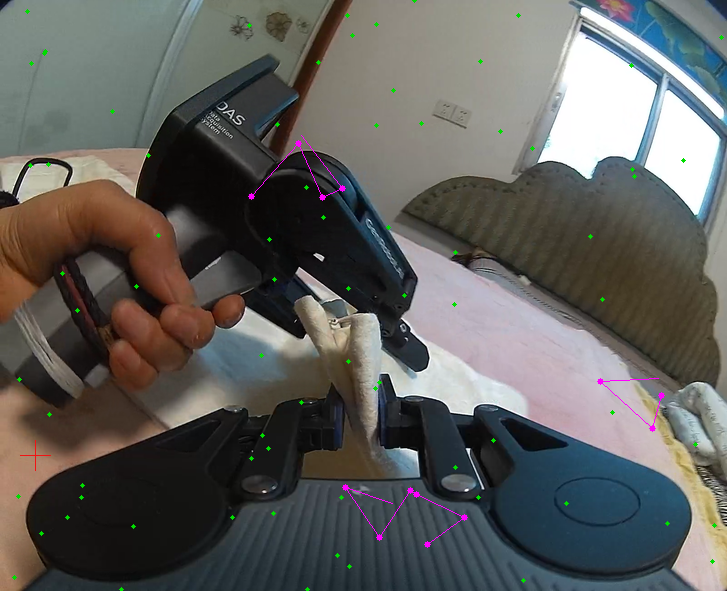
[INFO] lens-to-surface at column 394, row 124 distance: 144.9 centimetres
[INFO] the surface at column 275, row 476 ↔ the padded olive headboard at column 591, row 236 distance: 159.9 centimetres
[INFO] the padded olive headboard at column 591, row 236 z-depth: 123.0 centimetres
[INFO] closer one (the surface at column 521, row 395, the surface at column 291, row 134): the surface at column 521, row 395
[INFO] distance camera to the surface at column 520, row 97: 122.6 centimetres
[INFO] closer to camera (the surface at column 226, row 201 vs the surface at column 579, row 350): the surface at column 226, row 201
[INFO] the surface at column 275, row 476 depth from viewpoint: 5.8 centimetres
